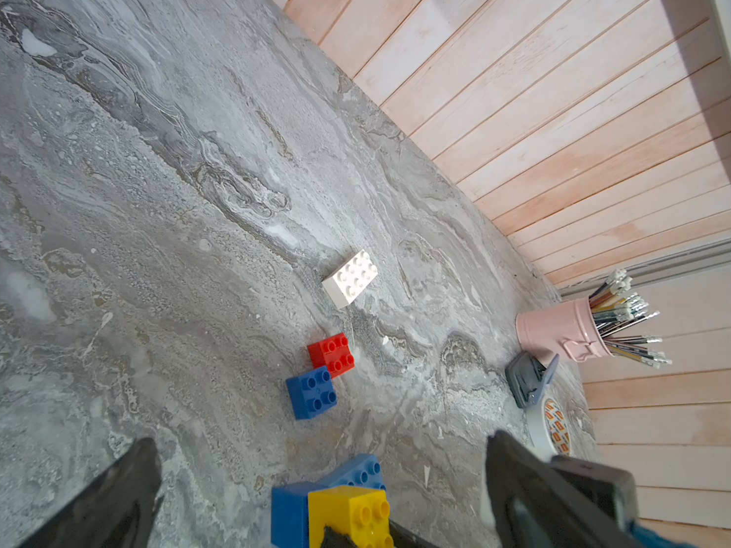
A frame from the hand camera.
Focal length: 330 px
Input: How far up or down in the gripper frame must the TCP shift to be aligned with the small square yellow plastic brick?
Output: down 11.5 cm
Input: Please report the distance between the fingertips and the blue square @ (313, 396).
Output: 17.8 cm
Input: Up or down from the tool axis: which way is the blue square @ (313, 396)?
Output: down
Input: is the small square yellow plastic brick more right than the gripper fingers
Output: yes
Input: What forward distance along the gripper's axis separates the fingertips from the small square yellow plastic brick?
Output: 4.5 cm
